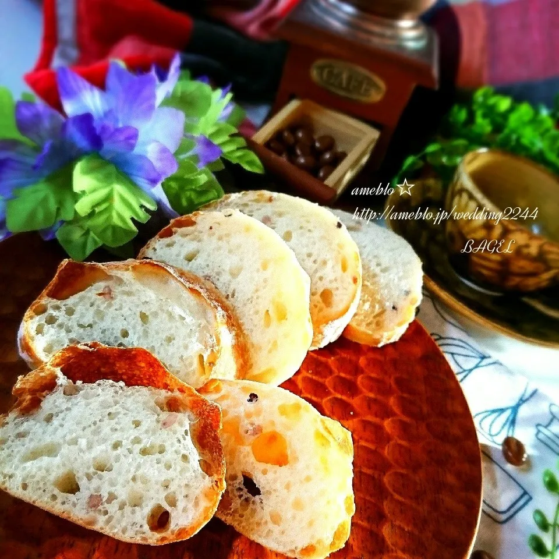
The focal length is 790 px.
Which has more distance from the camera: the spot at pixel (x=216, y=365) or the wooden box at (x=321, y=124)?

In this photo, of the wooden box at (x=321, y=124) and the spot at pixel (x=216, y=365), the more distant one is the wooden box at (x=321, y=124).

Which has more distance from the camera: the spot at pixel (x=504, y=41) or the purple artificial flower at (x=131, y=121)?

In this photo, of the purple artificial flower at (x=131, y=121) and the spot at pixel (x=504, y=41), the more distant one is the spot at pixel (x=504, y=41).

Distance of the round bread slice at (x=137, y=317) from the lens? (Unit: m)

Relative to the camera, the round bread slice at (x=137, y=317) sits at a depth of 0.346 m.

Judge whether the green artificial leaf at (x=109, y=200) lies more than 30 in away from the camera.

No

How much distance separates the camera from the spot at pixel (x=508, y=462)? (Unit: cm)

In this image, the depth of the spot at pixel (x=508, y=462) is roughly 39.3 cm.

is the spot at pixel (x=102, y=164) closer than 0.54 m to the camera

Yes

